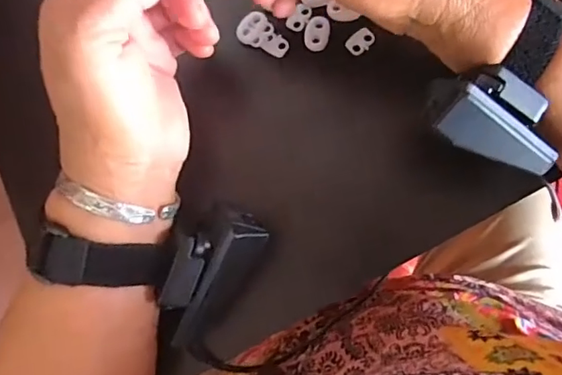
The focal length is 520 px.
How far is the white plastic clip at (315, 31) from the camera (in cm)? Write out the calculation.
Opposite edges: (317, 15), (317, 51)
Real span ≈ 2.3 cm
Apparent span = 51 - 15 = 36 px
Distance = focal length · real span / apparent span = 520 · 2.3 / 36 = 33.2 cm
